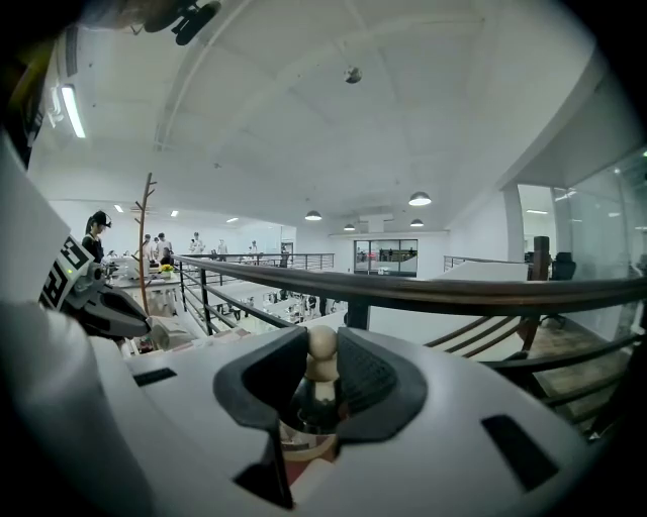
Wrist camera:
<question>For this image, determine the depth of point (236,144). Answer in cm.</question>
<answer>It's 263.0 centimeters away.</answer>
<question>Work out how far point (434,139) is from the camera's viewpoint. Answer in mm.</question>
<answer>2170 millimeters, roughly.</answer>
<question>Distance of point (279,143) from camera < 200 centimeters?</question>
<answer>no</answer>
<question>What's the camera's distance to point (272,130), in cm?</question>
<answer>249.4 centimeters from the camera.</answer>
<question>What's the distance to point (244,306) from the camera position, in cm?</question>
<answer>Somewhere near 75.0 centimeters.</answer>
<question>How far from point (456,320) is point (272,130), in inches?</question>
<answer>I'd say 169.5 inches.</answer>
